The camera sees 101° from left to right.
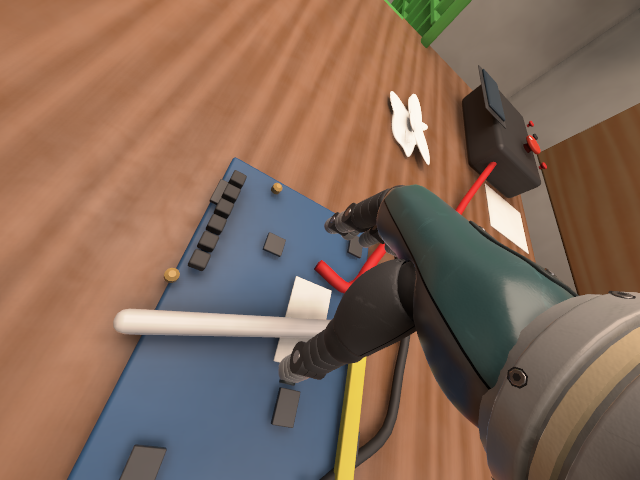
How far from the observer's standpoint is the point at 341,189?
407 mm

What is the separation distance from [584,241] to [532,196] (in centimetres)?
125.6

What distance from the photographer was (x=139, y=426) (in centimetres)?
19.5

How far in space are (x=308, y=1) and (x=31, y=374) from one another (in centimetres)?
70.6

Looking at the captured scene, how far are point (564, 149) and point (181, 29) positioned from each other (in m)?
1.344

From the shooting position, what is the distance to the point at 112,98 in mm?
269

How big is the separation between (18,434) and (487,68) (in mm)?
3144

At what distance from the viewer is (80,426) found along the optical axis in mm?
185

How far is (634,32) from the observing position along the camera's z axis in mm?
1770

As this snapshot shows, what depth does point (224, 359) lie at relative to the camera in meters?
0.239

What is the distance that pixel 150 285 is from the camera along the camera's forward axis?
23.4 cm

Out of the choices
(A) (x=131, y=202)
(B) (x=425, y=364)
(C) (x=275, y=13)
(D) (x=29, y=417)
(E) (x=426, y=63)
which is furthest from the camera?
(E) (x=426, y=63)

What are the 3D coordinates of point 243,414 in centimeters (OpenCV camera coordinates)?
(-6.8, 15.5, 23.2)

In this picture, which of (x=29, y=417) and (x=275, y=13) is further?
(x=275, y=13)

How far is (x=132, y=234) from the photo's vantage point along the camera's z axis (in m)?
0.239

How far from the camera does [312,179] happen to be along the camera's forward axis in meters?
0.381

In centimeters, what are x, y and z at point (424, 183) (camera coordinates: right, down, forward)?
(21.8, -11.8, 54.8)

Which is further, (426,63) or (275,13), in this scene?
(426,63)

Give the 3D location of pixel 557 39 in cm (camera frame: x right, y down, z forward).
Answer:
(184.2, -155.5, 203.4)

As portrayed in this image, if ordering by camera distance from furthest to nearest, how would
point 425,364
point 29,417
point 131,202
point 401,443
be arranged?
point 425,364 → point 401,443 → point 131,202 → point 29,417

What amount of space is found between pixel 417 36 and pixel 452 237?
100.3 cm

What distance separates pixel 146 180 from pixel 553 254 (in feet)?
6.955

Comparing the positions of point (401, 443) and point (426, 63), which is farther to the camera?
point (426, 63)
